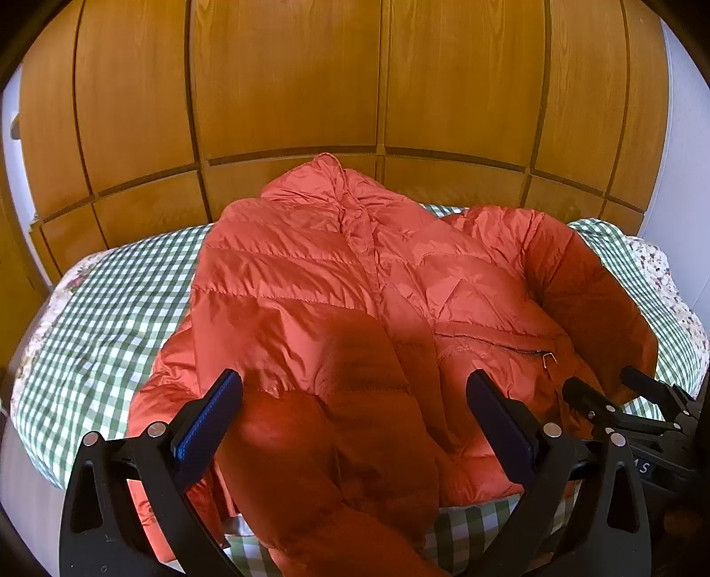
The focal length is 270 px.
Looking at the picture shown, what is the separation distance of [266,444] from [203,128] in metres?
0.557

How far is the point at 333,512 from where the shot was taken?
0.312ft

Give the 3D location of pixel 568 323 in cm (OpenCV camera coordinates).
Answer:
(21.5, 2.6, 21.8)

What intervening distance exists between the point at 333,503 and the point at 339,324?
110 mm

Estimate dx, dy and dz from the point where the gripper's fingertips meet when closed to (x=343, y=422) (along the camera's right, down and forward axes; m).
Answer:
(-0.007, 0.030, 0.003)

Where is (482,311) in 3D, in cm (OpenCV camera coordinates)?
(11.9, 1.3, 24.3)

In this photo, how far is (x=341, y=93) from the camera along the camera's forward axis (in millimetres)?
390

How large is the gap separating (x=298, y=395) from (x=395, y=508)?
0.079m

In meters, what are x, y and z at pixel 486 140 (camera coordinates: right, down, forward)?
(0.263, -0.321, 0.448)

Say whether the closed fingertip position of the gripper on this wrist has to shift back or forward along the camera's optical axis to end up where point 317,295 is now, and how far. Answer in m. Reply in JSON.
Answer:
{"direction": "forward", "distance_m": 0.061}

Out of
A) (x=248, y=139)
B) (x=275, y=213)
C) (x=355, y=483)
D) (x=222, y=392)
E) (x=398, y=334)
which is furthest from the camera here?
(x=248, y=139)

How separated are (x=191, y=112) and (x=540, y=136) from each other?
724 mm

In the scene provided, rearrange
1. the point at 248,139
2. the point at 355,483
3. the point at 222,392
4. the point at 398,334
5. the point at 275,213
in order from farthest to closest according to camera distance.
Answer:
the point at 248,139, the point at 275,213, the point at 398,334, the point at 355,483, the point at 222,392

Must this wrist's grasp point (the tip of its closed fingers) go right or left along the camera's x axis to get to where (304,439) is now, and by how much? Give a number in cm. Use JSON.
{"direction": "left", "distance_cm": 2.5}

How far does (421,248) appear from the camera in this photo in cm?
31.3

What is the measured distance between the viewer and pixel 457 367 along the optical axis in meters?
0.203

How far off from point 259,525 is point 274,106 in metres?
0.557

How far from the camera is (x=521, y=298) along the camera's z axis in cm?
26.3

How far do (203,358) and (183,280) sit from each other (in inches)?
11.90

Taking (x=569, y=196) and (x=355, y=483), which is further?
(x=569, y=196)

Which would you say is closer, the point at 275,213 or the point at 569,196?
the point at 275,213

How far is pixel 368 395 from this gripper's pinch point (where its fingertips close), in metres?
0.029

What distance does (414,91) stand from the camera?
38.7cm

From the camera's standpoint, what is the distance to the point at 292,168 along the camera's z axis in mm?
483

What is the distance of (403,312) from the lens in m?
0.245

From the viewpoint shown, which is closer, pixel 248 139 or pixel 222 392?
pixel 222 392

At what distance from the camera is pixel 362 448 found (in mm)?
125
